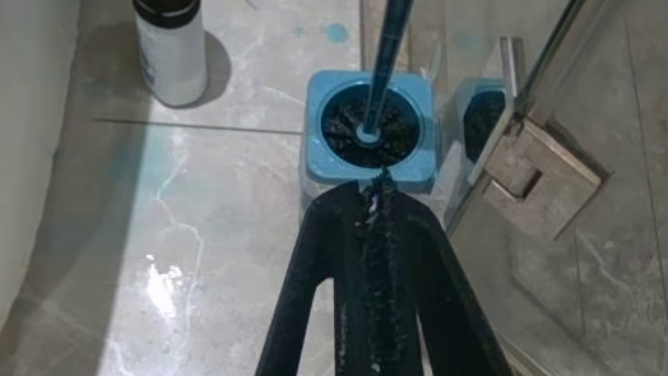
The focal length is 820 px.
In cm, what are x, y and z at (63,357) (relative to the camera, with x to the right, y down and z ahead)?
(-24.0, 15.0, 70.3)

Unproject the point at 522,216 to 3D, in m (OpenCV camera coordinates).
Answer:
(0.114, 0.017, 0.501)

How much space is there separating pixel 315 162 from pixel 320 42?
301 millimetres

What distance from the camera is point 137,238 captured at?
76.4 cm

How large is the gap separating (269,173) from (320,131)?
18.2cm

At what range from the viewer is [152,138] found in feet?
2.683

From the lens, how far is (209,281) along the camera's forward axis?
751 millimetres

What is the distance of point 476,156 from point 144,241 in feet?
1.197

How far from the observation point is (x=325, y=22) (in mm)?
908

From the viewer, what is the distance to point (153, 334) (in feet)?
2.367

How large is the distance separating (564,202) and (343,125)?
0.733 ft

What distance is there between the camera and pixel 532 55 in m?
0.444

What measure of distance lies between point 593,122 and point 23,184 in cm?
51.2

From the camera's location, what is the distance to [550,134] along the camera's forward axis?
17.49 inches

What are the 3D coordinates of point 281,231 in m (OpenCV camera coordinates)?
(-0.050, 0.042, 0.781)

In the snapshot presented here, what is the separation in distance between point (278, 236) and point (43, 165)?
0.786 ft

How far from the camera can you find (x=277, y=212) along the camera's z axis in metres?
0.792

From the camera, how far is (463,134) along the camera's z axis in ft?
1.877
